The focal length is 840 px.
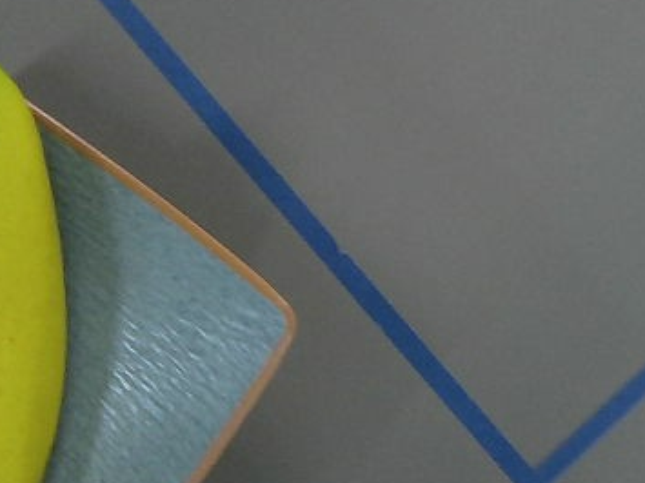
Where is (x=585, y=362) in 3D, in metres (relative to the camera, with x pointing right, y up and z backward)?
(0.117, -0.054, -0.369)

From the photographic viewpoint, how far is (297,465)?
0.363 m

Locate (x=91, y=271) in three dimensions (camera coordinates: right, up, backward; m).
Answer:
(-0.083, -0.011, -0.313)

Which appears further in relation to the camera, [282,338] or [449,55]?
[449,55]

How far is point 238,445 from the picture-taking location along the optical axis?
36.2 centimetres

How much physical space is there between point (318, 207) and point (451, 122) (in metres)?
0.070

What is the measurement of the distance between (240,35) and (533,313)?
6.96 inches

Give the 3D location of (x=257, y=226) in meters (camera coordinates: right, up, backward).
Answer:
(-0.028, 0.007, -0.365)

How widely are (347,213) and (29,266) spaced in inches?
5.34

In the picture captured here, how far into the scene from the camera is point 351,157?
36.7cm

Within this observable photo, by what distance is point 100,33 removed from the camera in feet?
1.198

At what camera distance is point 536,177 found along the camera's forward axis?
370 mm

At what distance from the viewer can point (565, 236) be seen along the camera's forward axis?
370 mm

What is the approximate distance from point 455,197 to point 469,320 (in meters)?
0.055

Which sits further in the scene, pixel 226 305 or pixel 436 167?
pixel 436 167

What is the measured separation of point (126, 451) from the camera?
0.306m

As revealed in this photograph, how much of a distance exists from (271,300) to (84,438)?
8.4 centimetres

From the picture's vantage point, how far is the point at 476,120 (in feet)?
1.214

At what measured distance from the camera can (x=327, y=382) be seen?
0.364m

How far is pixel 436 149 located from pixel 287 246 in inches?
3.07
